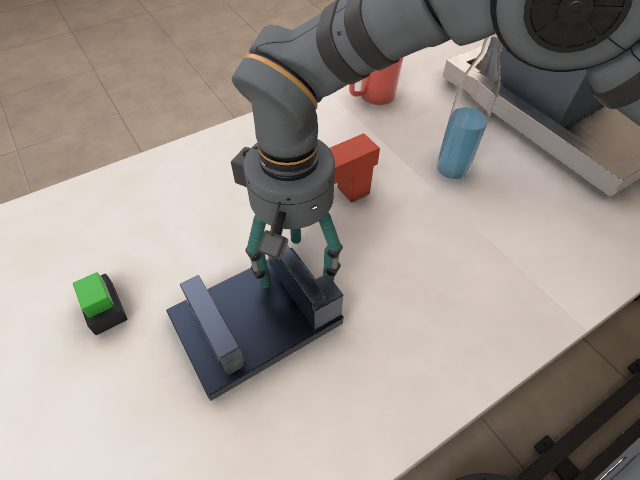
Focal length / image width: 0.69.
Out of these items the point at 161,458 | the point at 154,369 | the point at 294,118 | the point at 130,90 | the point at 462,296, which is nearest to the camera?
the point at 294,118

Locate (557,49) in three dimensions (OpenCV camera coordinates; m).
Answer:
(0.139, -0.112, 0.262)

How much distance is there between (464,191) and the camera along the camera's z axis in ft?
2.54

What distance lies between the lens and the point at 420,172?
80.2cm

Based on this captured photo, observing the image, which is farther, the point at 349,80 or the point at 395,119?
the point at 395,119

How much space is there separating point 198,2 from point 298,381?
3204 millimetres

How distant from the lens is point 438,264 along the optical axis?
681 millimetres

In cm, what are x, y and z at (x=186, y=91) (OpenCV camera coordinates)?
(-73.4, -81.6, 245.4)

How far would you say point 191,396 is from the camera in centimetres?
55.7

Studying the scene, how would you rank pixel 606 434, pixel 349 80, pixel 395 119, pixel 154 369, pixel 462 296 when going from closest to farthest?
pixel 349 80, pixel 154 369, pixel 462 296, pixel 395 119, pixel 606 434

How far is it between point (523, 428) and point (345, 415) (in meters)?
1.11

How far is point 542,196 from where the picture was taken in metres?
0.77

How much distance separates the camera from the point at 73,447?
521mm

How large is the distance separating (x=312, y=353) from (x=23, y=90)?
2.64m

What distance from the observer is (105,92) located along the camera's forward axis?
244.3 centimetres

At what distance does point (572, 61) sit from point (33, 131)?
101.16 inches

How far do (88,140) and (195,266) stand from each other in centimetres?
187.6

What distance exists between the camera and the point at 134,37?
9.165 ft

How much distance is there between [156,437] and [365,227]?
41.7 centimetres

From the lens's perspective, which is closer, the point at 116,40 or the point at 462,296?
the point at 462,296

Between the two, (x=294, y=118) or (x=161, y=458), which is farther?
(x=161, y=458)

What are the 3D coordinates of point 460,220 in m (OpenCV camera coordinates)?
(0.231, -0.032, 0.735)

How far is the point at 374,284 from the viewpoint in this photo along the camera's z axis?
0.66 meters
